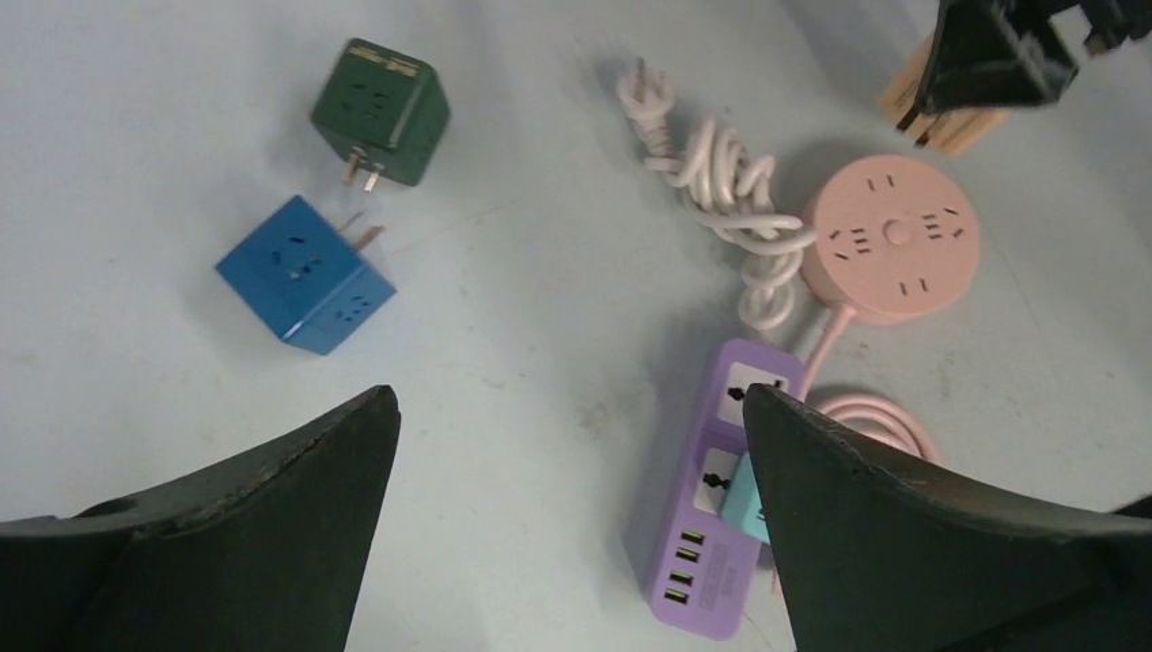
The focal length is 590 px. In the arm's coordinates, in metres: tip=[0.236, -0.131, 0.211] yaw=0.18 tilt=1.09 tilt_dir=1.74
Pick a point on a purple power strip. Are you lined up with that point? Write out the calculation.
Purple power strip: pixel (720, 523)
Spot straight below the gripper: (569, 426)
Offset right in the picture ≈ 0.081 m
Offset up in the picture ≈ -0.053 m
Picture right, in the arm's axes = (cos(yaw), sin(yaw)) = (cos(0.18), sin(0.18)) = (0.984, 0.179)
Picture up, in the arm's axes = (-sin(yaw), cos(yaw)) = (-0.179, 0.984)
Move = offset right × picture right + offset up × picture up = 0.081 × (0.984, 0.179) + (-0.053) × (-0.179, 0.984) = (0.089, -0.038) m
Target = tip + move = (0.236, -0.131) + (0.089, -0.038) = (0.325, -0.169) m
Distance to move = √(0.089² + (-0.038)²) = 0.097 m
Lined up (within 0.02 m)? 0.097 ≥ 0.02, so no
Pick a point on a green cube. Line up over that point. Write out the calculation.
Green cube: pixel (382, 109)
Spot straight below the gripper: (569, 426)
Offset right in the picture ≈ -0.103 m
Offset up in the picture ≈ 0.169 m
Picture right, in the arm's axes = (cos(yaw), sin(yaw)) = (cos(0.18), sin(0.18)) = (0.984, 0.179)
Picture up, in the arm's axes = (-sin(yaw), cos(yaw)) = (-0.179, 0.984)
Move = offset right × picture right + offset up × picture up = -0.103 × (0.984, 0.179) + 0.169 × (-0.179, 0.984) = (-0.132, 0.148) m
Target = tip + move = (0.236, -0.131) + (-0.132, 0.148) = (0.104, 0.017) m
Distance to move = √((-0.132)² + 0.148²) = 0.198 m
Lined up to begin with (within 0.02 m)? 0.198 ≥ 0.02, so no
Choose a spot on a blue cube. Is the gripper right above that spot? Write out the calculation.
Blue cube: pixel (306, 276)
Spot straight below the gripper: (569, 426)
Offset right in the picture ≈ -0.136 m
Offset up in the picture ≈ 0.074 m
Picture right, in the arm's axes = (cos(yaw), sin(yaw)) = (cos(0.18), sin(0.18)) = (0.984, 0.179)
Picture up, in the arm's axes = (-sin(yaw), cos(yaw)) = (-0.179, 0.984)
Move = offset right × picture right + offset up × picture up = -0.136 × (0.984, 0.179) + 0.074 × (-0.179, 0.984) = (-0.147, 0.048) m
Target = tip + move = (0.236, -0.131) + (-0.147, 0.048) = (0.089, -0.083) m
Distance to move = √((-0.147)² + 0.048²) = 0.155 m
Lined up (within 0.02 m)? 0.155 ≥ 0.02, so no
